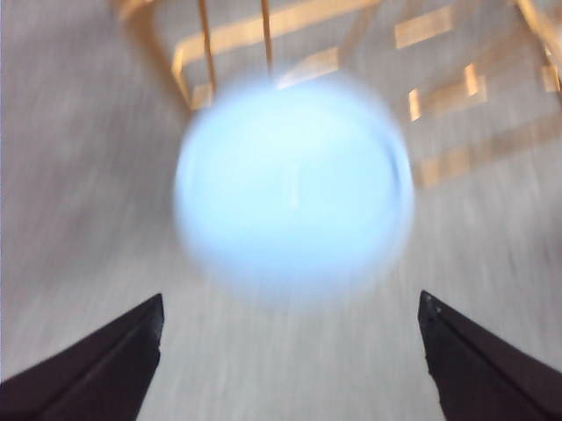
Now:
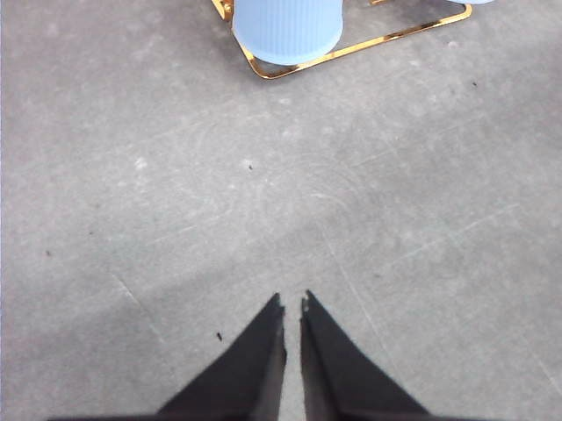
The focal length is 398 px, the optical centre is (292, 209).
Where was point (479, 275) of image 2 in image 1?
out of view
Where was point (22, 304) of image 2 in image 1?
out of view
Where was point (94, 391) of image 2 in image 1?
out of view
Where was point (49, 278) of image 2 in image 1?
out of view
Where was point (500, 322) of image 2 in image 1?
out of view
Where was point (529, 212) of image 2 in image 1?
out of view
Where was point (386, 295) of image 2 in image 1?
out of view
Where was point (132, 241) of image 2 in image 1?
out of view
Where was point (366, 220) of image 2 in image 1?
out of view
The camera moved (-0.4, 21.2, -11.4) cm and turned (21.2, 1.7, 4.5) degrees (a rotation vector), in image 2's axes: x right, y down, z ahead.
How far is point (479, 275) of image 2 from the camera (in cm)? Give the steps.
In image 1: out of view, so can't triangulate
Estimated depth: about 28.4 cm
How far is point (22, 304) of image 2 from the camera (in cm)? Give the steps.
In image 1: out of view, so can't triangulate
Estimated depth: about 24.8 cm
